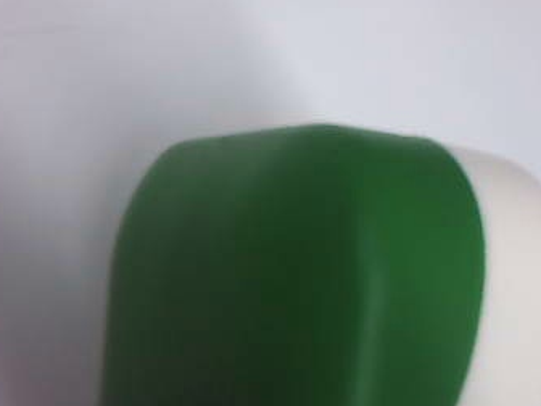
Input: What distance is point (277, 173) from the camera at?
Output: Approximately 0.102 meters.
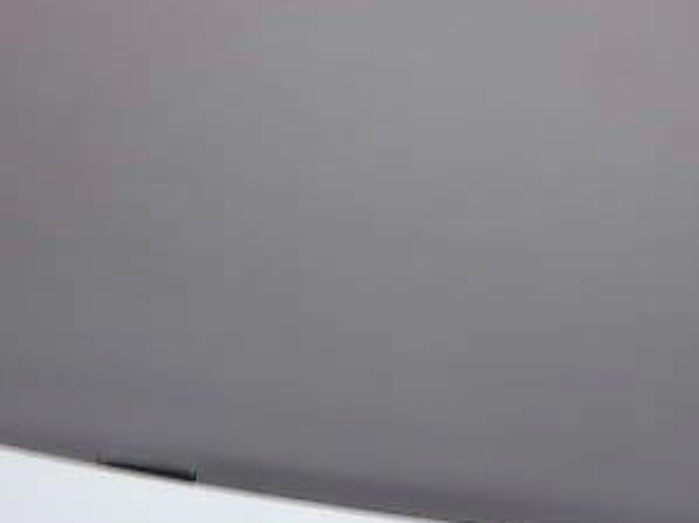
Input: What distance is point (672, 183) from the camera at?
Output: Approximately 0.815 meters.
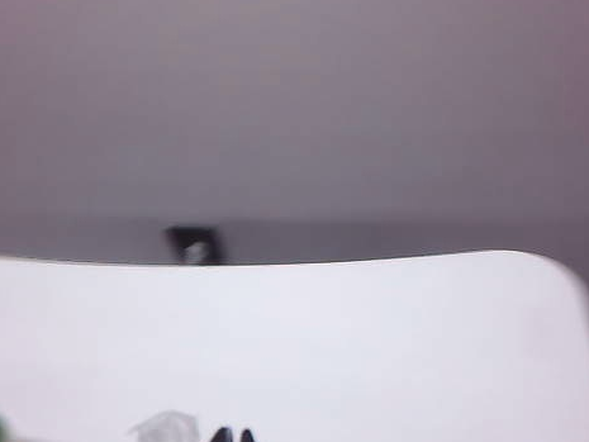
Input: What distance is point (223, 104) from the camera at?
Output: Approximately 0.761 meters.
